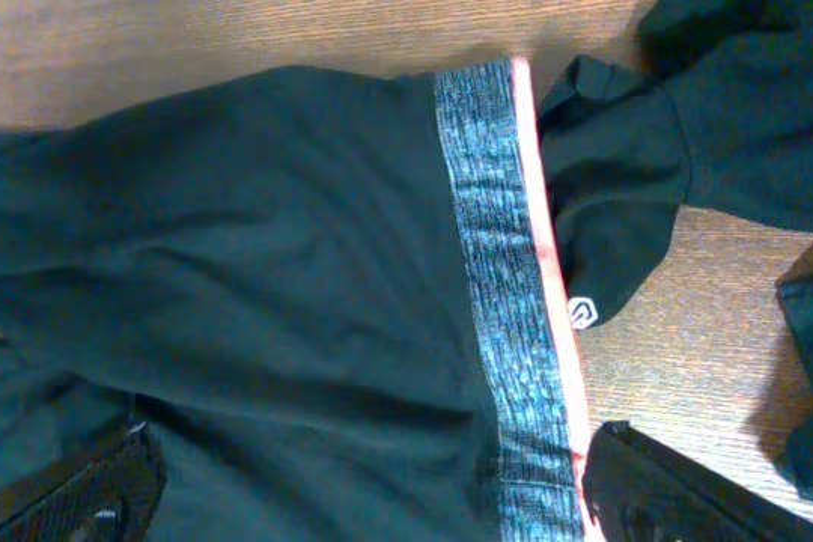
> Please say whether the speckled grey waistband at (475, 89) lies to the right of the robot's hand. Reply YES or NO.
YES
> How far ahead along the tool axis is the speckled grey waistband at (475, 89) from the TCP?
I'd say 17.4 cm.
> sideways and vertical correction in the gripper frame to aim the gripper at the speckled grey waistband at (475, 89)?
Move 4.8 cm right and 5.3 cm up.
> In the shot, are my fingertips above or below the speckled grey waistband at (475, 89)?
The fingertips appear below the speckled grey waistband at (475, 89) in the shot.
